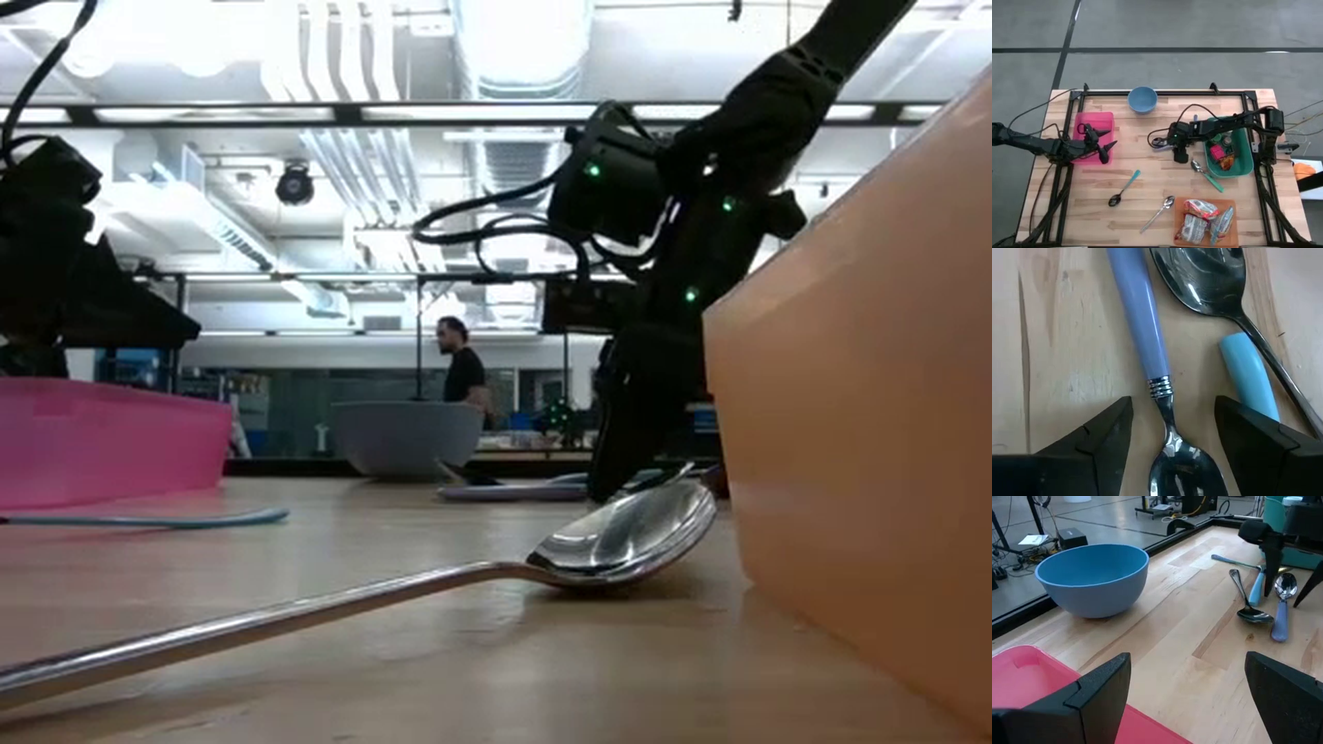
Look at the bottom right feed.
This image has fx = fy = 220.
**Does the width of the blue bowl at pixel <1095, 578> exceed 20 cm?
(A) Yes
(B) No**
(B)

**Depth reading at the blue bowl at pixel <1095, 578>?
(A) 169 cm
(B) 37 cm
(C) 79 cm**
(B)

